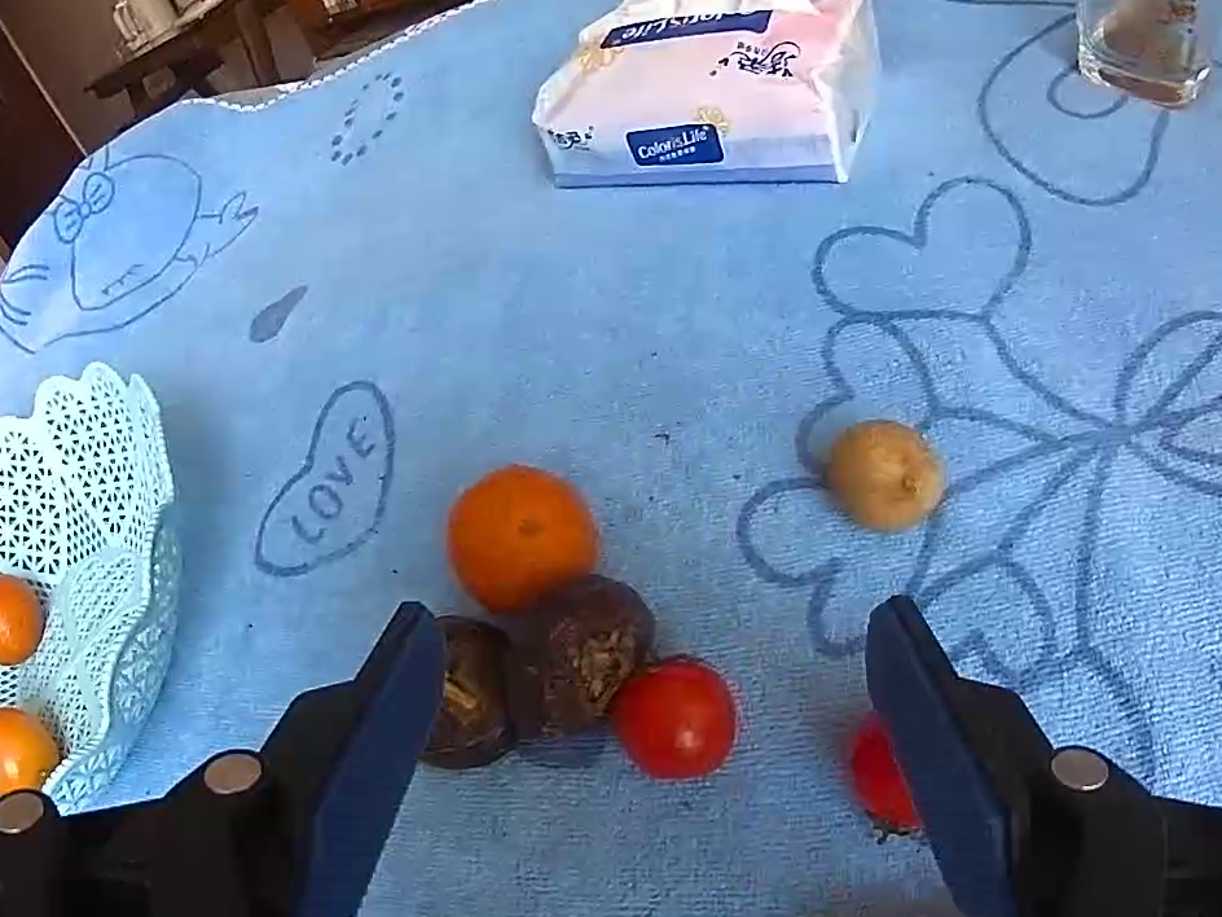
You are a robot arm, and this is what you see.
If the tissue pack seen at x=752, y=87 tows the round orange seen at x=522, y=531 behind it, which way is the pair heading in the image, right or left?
right
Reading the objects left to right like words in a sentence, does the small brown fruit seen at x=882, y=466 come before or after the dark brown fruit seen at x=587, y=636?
after
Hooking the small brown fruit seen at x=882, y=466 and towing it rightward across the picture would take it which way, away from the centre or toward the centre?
away from the centre
